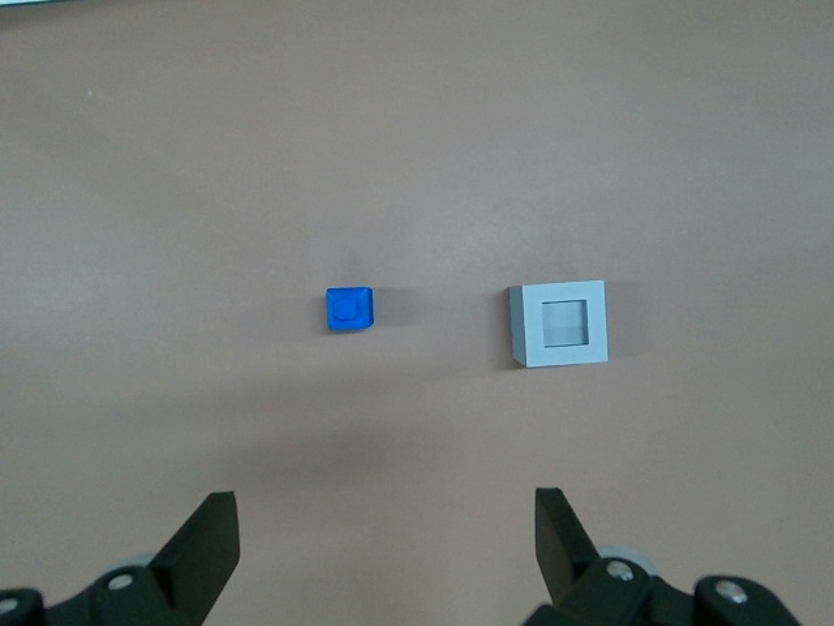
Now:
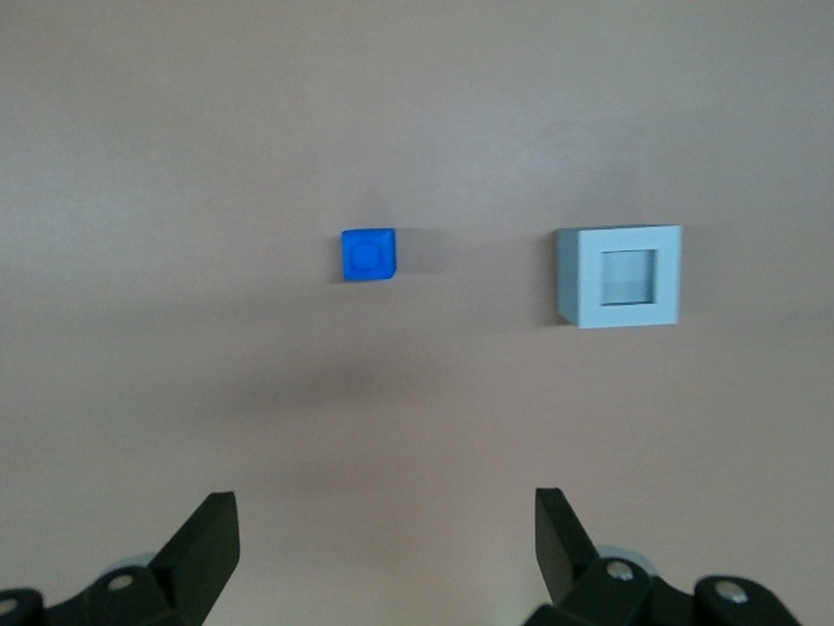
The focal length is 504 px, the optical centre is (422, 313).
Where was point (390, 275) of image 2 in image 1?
[367, 325]
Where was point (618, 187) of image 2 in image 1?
[557, 251]
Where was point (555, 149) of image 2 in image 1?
[503, 222]
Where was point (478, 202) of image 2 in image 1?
[442, 266]
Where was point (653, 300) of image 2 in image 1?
[587, 342]
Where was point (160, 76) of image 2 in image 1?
[180, 167]
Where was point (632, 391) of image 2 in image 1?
[582, 426]
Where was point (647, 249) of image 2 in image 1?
[578, 300]
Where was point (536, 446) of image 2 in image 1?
[500, 479]
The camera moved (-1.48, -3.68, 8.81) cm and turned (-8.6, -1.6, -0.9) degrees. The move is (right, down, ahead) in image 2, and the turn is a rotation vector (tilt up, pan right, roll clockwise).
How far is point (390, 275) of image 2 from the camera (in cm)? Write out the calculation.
Same point in image 1: (367, 325)
Lens distortion: small
Corrected for the turn = (367, 325) rotated by (8.6, 1.6, 0.9) degrees = (381, 248)
Shift in y = 248 - 275 = -27 px
Pixels from centre = 248 - 313 = -65 px
Depth = (focal length · move down - pixels from centre · move ahead) / shift = (504 · (-3.68) - (-65) · 8.81) / (-27) = (-1854.72 - (-572.65)) / (-27) = -1282.07 / (-27) = 47.5 cm
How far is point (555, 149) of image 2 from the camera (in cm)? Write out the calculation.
Same point in image 1: (503, 222)
Lens distortion: small
Corrected for the turn = (503, 222) rotated by (8.6, 1.6, 0.9) degrees = (523, 142)
Shift in x = 523 - 555 = -32 px
Pixels from centre = 523 - 422 = 101 px
Depth = (focal length · move right - pixels from centre · move ahead) / shift = (504 · (-1.48) - 101 · 8.81) / (-32) = (-745.92 - 889.81) / (-32) = -1635.73 / (-32) = 51.1 cm
